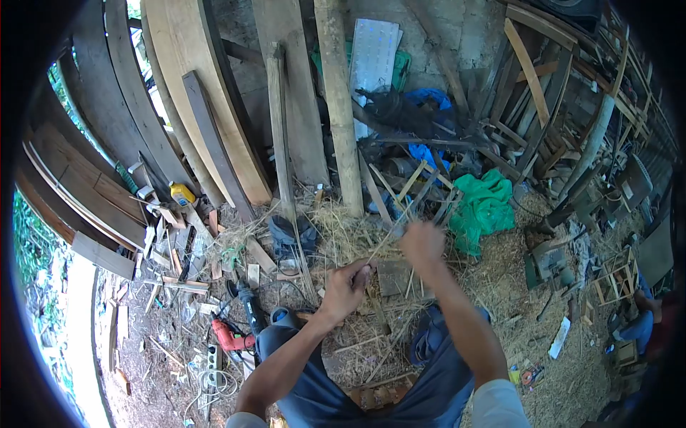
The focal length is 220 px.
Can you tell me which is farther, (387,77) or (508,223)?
(387,77)

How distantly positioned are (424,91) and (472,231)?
0.91 m

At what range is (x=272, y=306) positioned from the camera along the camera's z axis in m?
0.83

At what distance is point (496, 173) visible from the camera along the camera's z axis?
2.605ft

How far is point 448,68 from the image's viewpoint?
33.51 inches

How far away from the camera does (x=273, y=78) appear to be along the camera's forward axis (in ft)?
2.00

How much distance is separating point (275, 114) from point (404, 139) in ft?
1.81

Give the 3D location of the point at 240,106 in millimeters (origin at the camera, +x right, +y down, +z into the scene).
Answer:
(-477, -491, 770)

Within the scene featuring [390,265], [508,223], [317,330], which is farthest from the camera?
[508,223]

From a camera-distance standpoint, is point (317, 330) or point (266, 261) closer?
point (317, 330)

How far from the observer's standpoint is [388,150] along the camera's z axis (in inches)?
44.11

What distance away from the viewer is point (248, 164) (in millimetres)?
880

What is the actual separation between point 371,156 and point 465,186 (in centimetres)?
52.6

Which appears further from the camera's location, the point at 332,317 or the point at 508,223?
the point at 508,223

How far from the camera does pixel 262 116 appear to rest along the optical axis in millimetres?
1035

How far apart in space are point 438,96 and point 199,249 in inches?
63.55

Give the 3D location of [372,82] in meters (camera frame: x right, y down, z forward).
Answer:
(0.106, -0.684, 0.935)

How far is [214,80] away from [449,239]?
1096mm

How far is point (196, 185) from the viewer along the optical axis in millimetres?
1061

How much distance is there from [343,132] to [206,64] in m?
0.57

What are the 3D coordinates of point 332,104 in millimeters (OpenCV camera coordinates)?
(-61, -376, 646)

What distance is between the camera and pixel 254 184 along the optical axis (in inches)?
38.80

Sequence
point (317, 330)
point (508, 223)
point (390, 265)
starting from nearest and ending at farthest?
1. point (317, 330)
2. point (390, 265)
3. point (508, 223)
